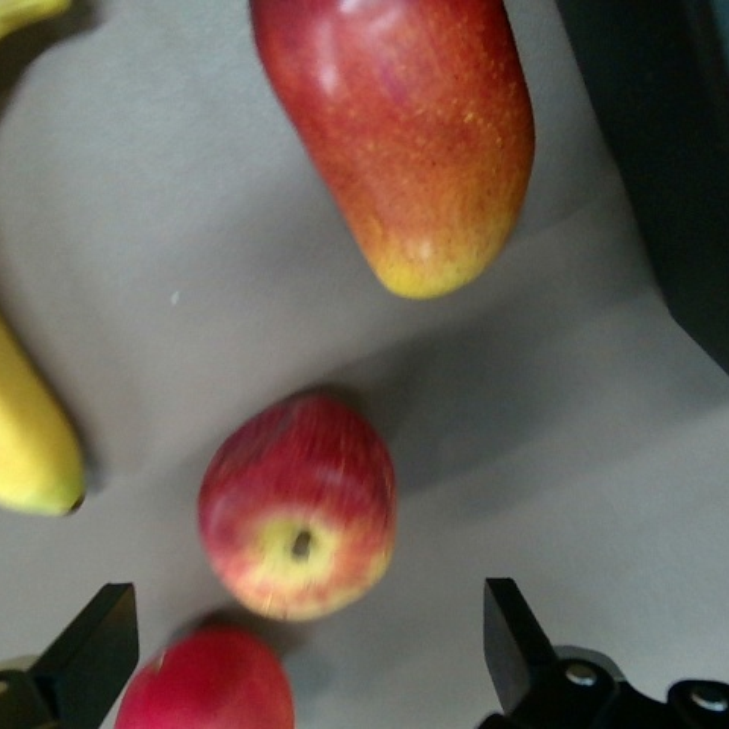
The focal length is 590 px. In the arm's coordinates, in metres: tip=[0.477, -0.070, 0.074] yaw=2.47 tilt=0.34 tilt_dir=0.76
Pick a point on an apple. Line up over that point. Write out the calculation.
Apple: at (298, 506)
Spot straight below the gripper: (321, 538)
Offset right in the picture ≈ -0.007 m
Offset up in the picture ≈ 0.011 m
Picture right, in the arm's axes = (cos(yaw), sin(yaw)) = (cos(2.47), sin(2.47)) = (-0.783, 0.622)
Picture up, in the arm's axes = (-sin(yaw), cos(yaw)) = (-0.622, -0.783)
Move = offset right × picture right + offset up × picture up = -0.007 × (-0.783, 0.622) + 0.011 × (-0.622, -0.783) = (-0.001, -0.013) m
New position = tip + move = (0.477, -0.070) + (-0.001, -0.013) = (0.476, -0.083) m
Distance to move = √((-0.001)² + (-0.013)²) = 0.013 m
Lined up already (within 0.02 m)? 0.013 < 0.02, so yes
